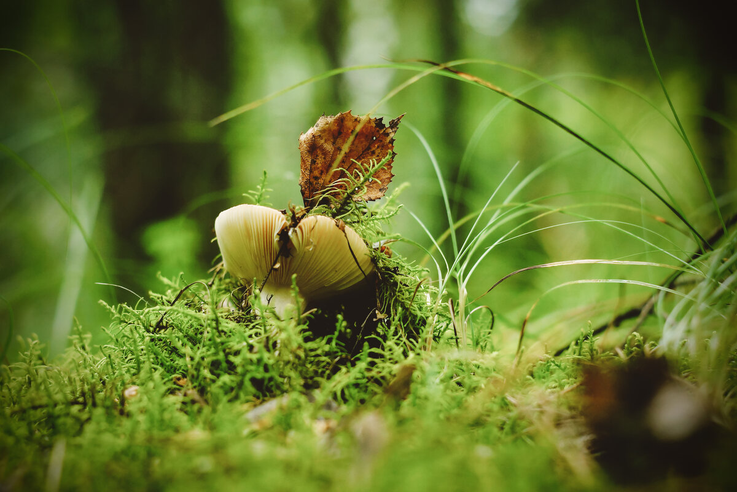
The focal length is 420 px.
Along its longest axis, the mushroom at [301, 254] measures 5.1 cm.
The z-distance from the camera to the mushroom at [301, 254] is 13.2 cm.
